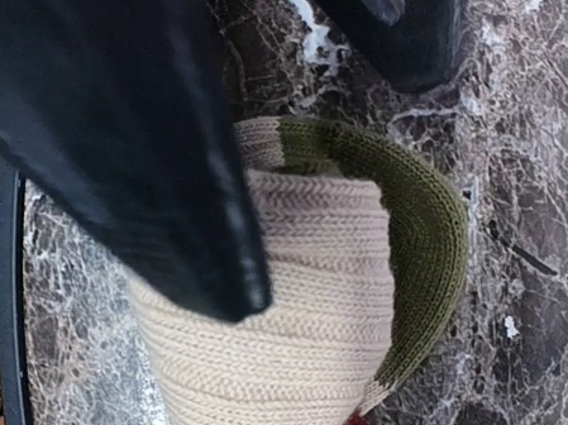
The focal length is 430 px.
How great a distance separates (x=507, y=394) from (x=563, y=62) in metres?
0.102

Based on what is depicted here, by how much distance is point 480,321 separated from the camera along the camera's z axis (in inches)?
4.15

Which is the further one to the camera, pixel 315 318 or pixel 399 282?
pixel 399 282

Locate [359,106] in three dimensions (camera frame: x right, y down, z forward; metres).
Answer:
(0.020, -0.028, 0.112)

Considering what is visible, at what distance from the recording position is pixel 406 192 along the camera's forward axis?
98 mm

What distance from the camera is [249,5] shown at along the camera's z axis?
11.6 centimetres

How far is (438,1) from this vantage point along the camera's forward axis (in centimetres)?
7.1

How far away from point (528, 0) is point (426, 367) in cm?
11.9

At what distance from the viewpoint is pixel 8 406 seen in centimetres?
10.3

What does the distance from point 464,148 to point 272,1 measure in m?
0.068

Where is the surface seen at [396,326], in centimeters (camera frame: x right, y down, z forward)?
(2.7, 2.7, 9.7)

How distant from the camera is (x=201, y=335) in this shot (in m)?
0.064

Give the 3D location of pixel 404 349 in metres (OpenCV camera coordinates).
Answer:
(0.029, 0.032, 0.097)

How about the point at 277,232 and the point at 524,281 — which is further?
the point at 524,281

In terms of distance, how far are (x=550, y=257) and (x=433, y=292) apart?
0.140ft

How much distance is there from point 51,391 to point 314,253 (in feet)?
0.298

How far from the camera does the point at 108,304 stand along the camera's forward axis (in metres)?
0.106

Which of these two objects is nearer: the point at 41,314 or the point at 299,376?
the point at 299,376

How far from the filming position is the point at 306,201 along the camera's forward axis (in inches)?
2.62

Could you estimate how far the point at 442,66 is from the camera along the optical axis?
8.0 cm

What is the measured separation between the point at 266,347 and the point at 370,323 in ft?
0.061
